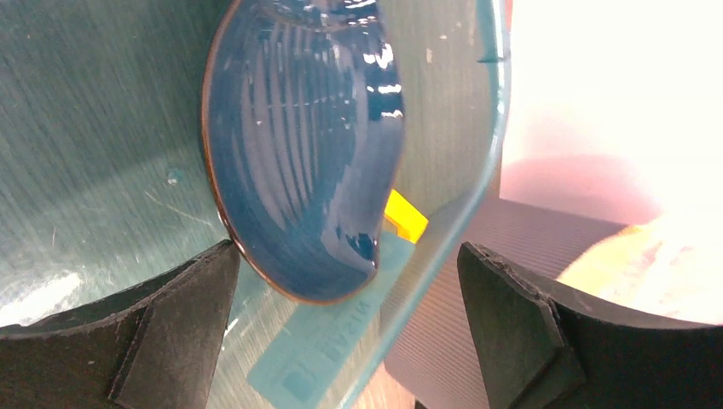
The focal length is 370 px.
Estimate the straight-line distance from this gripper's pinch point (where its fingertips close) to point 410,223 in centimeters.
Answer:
18.6

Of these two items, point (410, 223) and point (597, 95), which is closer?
point (410, 223)

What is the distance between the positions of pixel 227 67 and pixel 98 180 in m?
0.075

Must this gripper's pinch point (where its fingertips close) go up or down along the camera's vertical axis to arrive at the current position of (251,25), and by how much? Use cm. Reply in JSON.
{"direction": "up", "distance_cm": 10.3}

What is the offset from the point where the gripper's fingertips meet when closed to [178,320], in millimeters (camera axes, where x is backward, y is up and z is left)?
(54, -12, 44)

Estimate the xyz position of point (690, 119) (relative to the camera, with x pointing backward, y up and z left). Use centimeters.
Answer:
(-35.6, 8.4, -32.1)

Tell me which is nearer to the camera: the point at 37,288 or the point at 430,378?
the point at 37,288

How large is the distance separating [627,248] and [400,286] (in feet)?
0.580

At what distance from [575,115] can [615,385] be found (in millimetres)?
433

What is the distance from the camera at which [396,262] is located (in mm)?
236

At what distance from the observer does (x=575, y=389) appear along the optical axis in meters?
0.074

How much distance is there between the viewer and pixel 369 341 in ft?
0.703

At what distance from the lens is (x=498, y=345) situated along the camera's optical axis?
0.364 ft

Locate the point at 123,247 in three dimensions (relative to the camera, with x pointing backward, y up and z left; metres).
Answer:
(-0.175, -0.020, 0.114)

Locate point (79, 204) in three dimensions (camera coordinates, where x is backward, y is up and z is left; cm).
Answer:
(-15.7, 0.1, 12.2)

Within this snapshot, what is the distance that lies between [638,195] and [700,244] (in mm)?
188

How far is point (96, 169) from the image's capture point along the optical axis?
0.520ft

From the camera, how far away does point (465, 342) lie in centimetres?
29.3

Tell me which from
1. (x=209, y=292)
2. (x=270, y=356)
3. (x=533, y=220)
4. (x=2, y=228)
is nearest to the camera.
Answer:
(x=209, y=292)

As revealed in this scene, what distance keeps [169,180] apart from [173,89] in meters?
0.043

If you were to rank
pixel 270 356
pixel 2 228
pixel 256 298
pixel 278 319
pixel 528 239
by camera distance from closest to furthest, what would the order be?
pixel 2 228 < pixel 270 356 < pixel 256 298 < pixel 278 319 < pixel 528 239

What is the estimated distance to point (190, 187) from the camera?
0.626 ft

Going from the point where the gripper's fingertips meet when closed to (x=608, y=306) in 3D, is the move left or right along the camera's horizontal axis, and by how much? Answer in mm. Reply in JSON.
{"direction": "right", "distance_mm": 60}

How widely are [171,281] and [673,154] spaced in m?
0.473

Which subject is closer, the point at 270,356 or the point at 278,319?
the point at 270,356

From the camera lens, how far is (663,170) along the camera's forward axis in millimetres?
391

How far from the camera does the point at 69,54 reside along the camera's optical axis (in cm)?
14.2
